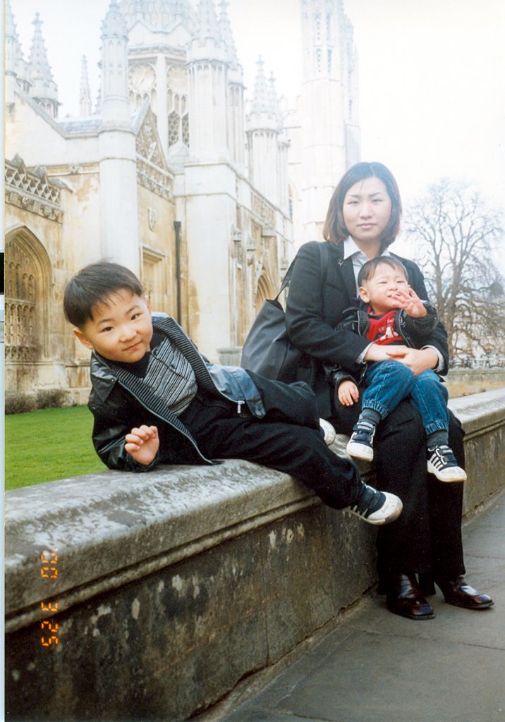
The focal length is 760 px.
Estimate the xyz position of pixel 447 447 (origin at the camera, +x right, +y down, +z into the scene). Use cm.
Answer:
(66, 29, 256)

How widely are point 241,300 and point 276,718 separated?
6.88 ft

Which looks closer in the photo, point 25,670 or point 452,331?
point 25,670

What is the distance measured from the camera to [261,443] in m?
2.12

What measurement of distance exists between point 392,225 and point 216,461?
1.41m

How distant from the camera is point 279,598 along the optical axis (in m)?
2.05

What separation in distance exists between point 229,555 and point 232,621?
0.51 ft

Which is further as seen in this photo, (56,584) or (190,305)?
(190,305)

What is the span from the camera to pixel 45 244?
7.48ft

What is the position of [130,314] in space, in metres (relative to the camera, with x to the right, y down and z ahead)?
(-0.32, -0.12, 1.97)

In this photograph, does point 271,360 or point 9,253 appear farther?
point 271,360

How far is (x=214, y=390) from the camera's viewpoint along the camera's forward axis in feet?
6.96

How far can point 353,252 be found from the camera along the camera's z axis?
2.97 m

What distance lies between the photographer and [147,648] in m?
1.53

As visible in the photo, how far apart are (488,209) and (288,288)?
0.96 meters

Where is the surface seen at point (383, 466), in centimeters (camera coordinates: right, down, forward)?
(44, 35, 252)

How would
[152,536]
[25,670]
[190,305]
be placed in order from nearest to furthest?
[25,670]
[152,536]
[190,305]

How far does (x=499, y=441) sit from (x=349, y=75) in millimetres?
2617

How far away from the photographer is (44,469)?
2.23 meters

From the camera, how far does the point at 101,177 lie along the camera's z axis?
2955 millimetres

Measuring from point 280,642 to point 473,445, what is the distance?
239 centimetres

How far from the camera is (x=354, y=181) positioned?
297 centimetres

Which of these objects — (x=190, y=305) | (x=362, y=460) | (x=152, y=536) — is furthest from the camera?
(x=190, y=305)
